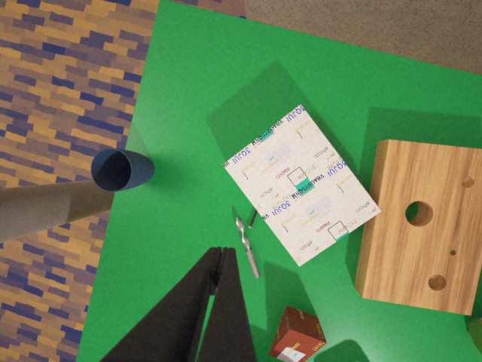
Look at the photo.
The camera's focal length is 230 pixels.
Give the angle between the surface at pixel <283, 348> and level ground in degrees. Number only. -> 31
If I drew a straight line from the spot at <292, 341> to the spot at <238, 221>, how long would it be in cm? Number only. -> 16.7
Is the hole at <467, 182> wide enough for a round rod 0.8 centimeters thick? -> Yes
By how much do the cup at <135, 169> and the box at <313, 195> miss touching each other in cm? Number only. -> 10.0
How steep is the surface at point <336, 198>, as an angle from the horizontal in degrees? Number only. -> 0
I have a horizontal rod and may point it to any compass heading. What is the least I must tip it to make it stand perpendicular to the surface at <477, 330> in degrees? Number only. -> 0
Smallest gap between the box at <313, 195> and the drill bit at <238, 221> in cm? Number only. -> 3.0
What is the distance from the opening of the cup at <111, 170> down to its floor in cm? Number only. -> 6.5
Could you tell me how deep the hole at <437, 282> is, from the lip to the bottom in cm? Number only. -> 0.8
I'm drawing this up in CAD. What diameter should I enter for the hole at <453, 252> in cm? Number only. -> 0.7
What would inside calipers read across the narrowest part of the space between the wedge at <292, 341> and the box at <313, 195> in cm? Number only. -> 7.5
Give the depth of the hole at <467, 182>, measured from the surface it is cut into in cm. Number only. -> 0.4
